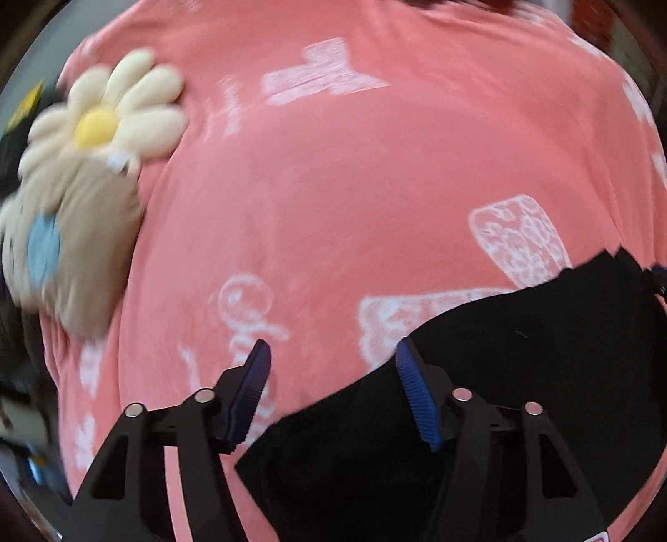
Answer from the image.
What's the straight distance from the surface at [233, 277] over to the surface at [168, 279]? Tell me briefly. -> I'd say 90 millimetres.
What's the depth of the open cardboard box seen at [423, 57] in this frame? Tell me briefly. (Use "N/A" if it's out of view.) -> N/A
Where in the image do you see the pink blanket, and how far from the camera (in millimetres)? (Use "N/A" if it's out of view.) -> [333, 187], 223 millimetres
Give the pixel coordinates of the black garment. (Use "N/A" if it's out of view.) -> [542, 355]
